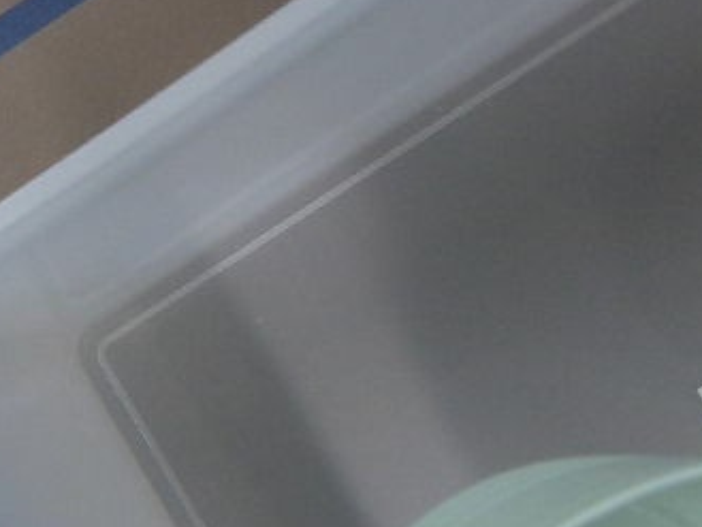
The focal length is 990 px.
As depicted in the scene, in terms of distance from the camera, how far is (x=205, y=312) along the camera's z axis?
26.3 centimetres

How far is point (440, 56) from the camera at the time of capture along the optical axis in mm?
257

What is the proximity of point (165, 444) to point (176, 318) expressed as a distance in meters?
0.03

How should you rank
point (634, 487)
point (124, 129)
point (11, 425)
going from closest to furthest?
1. point (124, 129)
2. point (634, 487)
3. point (11, 425)

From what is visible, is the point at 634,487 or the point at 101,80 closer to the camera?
the point at 634,487

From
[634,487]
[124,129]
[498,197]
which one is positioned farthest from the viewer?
[498,197]

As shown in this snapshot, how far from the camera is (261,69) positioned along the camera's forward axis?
0.16m

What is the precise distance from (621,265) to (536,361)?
0.102 ft

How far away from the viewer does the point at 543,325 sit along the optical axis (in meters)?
0.26

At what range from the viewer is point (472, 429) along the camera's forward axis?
25.6 centimetres

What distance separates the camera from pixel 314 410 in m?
0.26

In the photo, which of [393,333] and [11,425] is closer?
[11,425]

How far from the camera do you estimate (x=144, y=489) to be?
10.34 inches

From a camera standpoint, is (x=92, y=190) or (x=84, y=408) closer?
(x=92, y=190)

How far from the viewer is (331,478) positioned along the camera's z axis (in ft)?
0.85

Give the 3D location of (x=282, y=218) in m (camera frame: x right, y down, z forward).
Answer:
(-0.018, -0.012, 0.261)

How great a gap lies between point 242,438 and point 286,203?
6.3cm

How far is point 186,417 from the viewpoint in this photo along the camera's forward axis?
0.862 feet

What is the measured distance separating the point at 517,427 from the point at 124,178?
13.0cm

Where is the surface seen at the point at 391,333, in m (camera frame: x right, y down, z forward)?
(0.010, 0.018, 0.258)

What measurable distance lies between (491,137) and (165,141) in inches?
4.44

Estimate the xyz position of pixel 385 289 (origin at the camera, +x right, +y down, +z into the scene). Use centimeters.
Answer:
(0.9, 0.7, 25.9)
